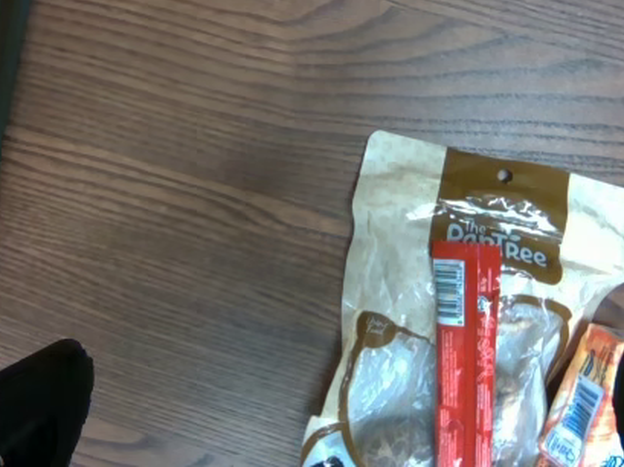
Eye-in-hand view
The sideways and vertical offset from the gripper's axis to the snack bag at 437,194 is 50 millimeters to the right and 45 millimeters down.
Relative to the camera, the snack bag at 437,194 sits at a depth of 265 millimeters.
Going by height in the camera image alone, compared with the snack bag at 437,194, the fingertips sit lower.
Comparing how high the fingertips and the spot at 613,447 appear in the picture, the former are higher.
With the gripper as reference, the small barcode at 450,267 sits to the right.
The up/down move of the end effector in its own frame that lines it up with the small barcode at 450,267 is 71 millimeters down.
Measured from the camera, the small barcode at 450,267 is 249 millimeters away.
